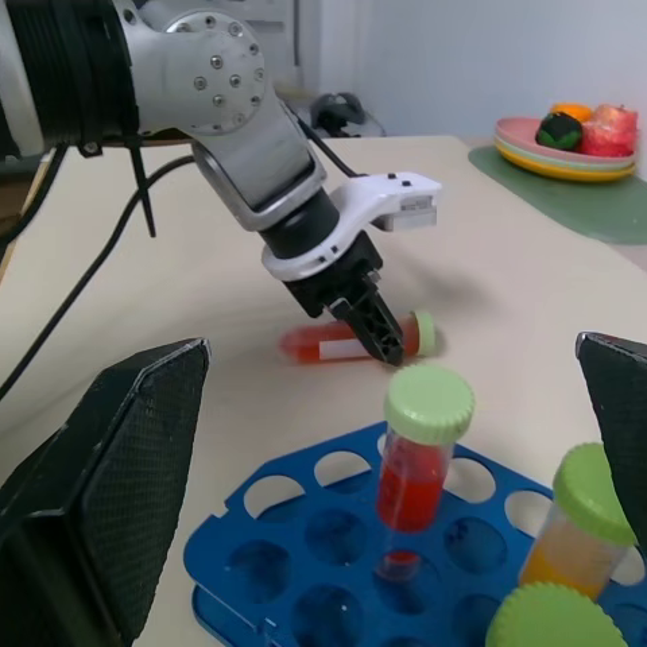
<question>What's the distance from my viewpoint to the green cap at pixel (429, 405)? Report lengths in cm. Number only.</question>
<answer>19.0</answer>
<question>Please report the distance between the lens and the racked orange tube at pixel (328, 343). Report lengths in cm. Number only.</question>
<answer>36.1</answer>
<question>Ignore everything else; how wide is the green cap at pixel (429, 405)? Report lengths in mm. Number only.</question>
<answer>30</answer>
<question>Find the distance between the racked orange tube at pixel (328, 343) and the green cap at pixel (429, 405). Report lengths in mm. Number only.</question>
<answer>177</answer>
